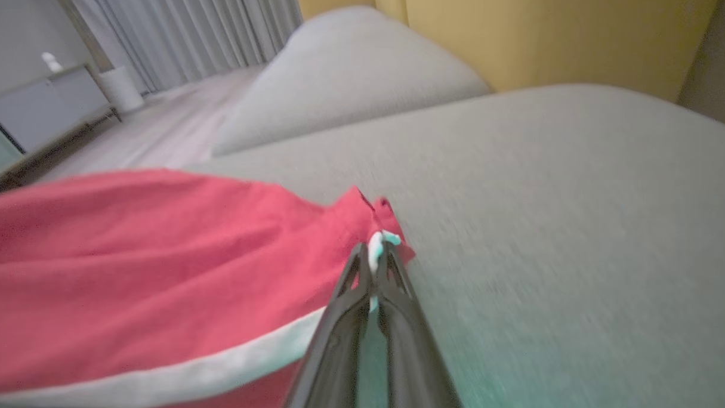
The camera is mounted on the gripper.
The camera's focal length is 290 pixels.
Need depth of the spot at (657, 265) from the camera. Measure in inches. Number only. 5.5
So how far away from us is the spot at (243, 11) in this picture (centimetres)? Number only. 309.7
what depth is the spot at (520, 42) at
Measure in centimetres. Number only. 48.2
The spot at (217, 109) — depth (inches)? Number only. 85.1
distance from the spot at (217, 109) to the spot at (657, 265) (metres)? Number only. 2.442
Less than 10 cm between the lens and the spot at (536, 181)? no
